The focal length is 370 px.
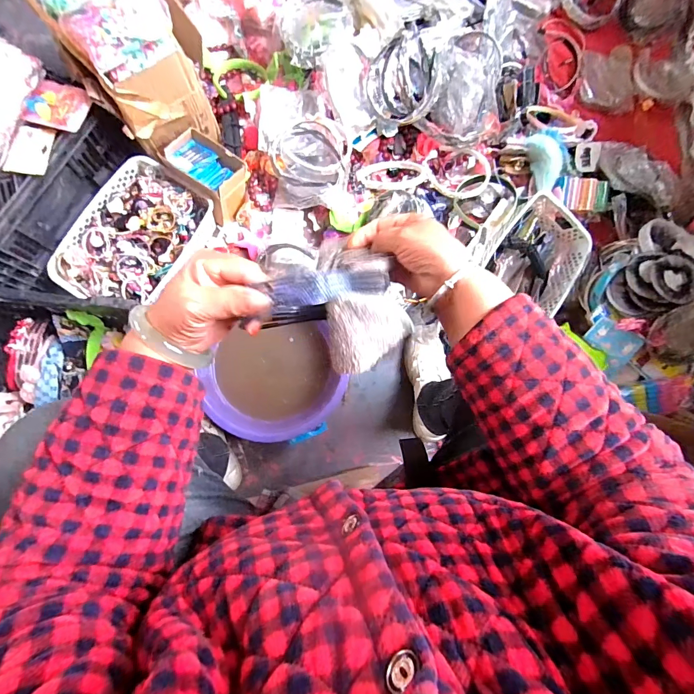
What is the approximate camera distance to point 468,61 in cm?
74.6

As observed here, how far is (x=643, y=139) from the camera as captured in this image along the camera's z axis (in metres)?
1.053

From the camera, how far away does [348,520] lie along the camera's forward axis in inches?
10.37

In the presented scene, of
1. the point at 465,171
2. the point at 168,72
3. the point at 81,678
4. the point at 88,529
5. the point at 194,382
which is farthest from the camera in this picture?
the point at 465,171

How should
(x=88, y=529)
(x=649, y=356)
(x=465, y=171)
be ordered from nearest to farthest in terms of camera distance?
(x=88, y=529), (x=649, y=356), (x=465, y=171)

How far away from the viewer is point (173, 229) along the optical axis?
72.5cm

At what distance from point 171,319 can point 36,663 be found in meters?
0.205

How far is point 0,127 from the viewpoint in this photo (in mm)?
584

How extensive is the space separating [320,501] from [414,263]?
22.4 centimetres

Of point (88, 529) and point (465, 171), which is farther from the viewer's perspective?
point (465, 171)

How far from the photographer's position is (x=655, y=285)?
0.708 m

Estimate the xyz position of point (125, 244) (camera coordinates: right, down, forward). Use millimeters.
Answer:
(-412, -191, 689)

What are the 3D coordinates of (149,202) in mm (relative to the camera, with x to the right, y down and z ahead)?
(-383, -279, 717)

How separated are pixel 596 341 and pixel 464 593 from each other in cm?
73.7

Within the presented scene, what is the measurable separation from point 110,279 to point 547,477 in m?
0.747

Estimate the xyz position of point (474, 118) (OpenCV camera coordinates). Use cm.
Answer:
(27.0, -48.4, 78.7)

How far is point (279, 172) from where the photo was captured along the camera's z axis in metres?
0.785

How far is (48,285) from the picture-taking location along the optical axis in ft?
2.425

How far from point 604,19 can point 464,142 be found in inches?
25.92

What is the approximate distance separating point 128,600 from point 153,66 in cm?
71.9

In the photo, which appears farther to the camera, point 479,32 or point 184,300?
point 479,32

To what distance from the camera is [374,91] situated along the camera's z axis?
2.638 feet

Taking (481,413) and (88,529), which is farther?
(481,413)
